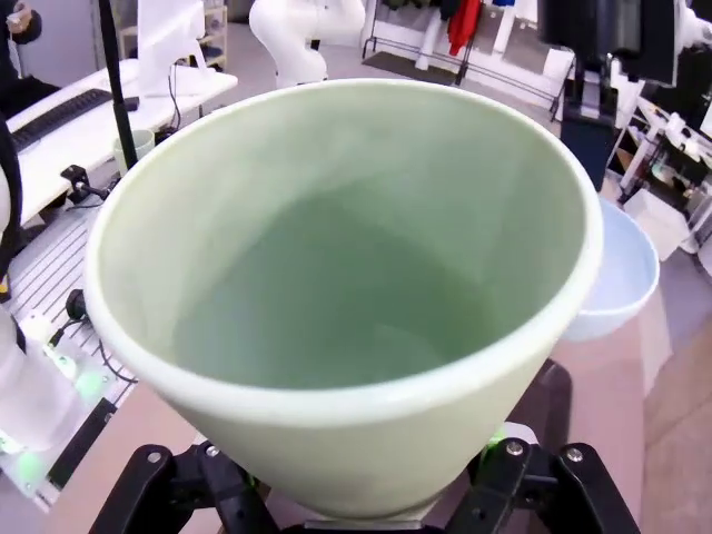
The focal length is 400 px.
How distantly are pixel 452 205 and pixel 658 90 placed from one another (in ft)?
14.351

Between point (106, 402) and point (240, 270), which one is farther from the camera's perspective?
point (106, 402)

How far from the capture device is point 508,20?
119.00 inches

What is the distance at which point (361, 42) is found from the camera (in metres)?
3.526

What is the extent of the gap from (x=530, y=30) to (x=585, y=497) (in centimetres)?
409.5

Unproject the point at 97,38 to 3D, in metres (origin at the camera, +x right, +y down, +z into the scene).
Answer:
(-1.786, -1.656, 1.992)

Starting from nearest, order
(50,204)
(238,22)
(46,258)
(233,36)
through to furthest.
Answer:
(46,258) < (50,204) < (233,36) < (238,22)

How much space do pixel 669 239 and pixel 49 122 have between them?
3114 mm

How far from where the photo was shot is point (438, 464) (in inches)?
2.60

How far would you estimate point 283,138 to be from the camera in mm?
104

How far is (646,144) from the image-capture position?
2.194 m

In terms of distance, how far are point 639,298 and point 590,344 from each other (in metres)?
0.370

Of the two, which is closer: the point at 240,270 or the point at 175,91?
the point at 240,270

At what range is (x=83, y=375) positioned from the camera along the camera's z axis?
49.5cm

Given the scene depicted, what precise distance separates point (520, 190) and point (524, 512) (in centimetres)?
38.4

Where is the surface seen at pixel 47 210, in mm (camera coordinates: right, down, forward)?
(-698, -156, 708)

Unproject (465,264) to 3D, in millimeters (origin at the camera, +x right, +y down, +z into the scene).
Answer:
(31, -5, 114)

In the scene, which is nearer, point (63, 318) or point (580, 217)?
point (580, 217)

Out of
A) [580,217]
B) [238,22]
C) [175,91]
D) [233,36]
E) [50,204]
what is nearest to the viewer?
[580,217]

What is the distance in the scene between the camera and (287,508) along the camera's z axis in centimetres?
31.7

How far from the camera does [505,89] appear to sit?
3.518 metres

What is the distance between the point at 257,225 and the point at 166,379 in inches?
2.81

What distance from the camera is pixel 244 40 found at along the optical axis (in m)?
3.627
